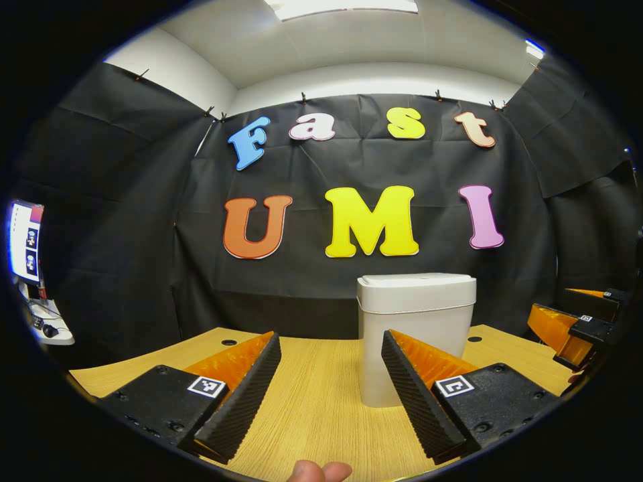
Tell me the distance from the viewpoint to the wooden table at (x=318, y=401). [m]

0.298 meters

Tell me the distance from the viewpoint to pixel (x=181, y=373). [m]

0.065 meters

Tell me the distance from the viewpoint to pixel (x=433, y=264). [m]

0.663 meters

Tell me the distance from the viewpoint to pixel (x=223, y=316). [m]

0.738 meters

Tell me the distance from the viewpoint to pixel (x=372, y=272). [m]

0.693 meters

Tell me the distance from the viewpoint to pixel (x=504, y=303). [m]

0.571 meters

